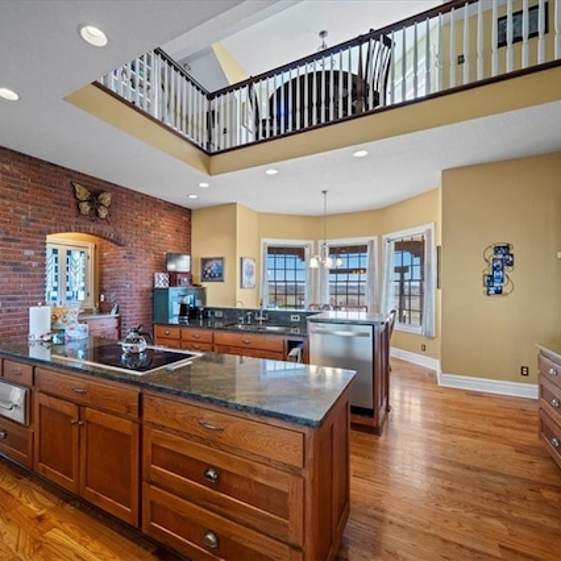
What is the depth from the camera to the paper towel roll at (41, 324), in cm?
259.6
